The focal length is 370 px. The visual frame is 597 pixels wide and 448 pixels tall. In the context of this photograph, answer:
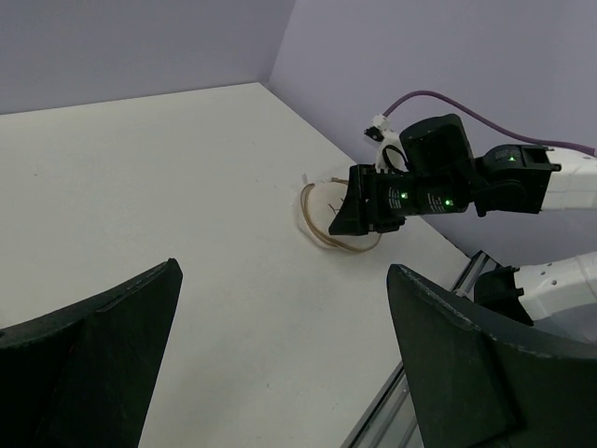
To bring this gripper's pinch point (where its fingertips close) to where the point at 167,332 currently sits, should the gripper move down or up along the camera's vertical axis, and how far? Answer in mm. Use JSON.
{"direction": "down", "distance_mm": 22}

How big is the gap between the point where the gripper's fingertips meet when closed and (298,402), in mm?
362

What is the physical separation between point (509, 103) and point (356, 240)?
396 mm

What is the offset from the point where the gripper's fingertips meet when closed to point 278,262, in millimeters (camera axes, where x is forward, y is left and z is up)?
(437, 24, -40)

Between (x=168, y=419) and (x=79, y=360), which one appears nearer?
(x=79, y=360)

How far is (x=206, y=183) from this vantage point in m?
0.646

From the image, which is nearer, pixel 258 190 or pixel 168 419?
pixel 168 419

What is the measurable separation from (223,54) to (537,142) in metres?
0.683

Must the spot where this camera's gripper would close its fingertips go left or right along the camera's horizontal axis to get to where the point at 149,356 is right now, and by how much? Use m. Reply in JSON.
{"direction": "left", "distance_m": 0.043}

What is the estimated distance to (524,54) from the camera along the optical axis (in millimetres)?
649

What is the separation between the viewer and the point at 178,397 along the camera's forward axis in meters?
0.403

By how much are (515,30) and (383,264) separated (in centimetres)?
48.0

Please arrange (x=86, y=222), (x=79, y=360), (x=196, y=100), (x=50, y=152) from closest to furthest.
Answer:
(x=79, y=360) → (x=86, y=222) → (x=50, y=152) → (x=196, y=100)

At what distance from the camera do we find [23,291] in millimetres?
415

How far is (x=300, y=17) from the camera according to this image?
2.936 ft

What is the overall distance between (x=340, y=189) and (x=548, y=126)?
1.312 ft

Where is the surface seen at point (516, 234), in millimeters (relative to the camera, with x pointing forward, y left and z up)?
(775, -469, -18)

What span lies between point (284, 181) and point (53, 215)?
0.398 meters

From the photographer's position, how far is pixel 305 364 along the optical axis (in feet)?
1.599

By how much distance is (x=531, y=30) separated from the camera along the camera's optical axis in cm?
63.1

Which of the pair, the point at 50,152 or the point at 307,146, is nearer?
the point at 50,152

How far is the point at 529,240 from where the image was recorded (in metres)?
0.763

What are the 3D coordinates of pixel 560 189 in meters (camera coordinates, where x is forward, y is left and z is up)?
(0.410, -0.298, 0.041)

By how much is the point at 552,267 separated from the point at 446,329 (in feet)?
1.670

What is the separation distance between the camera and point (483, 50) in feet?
2.248

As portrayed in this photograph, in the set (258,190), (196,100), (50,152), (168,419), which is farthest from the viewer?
(196,100)

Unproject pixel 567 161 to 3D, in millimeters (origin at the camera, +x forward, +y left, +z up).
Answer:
(405, -304, 72)
